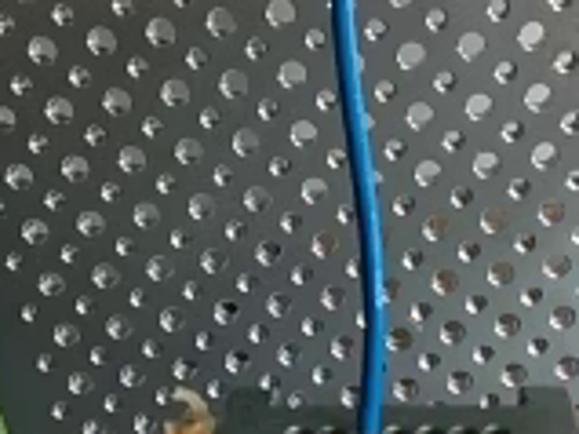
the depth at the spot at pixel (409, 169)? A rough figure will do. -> 0.38 m, roughly.
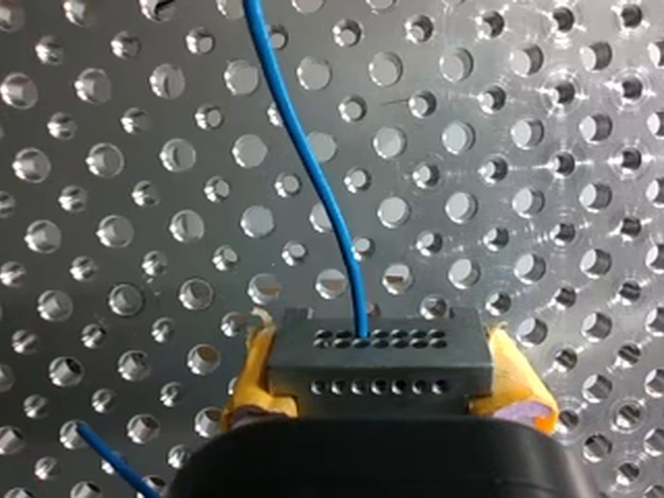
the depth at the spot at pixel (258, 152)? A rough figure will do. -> 0.18 m, roughly.
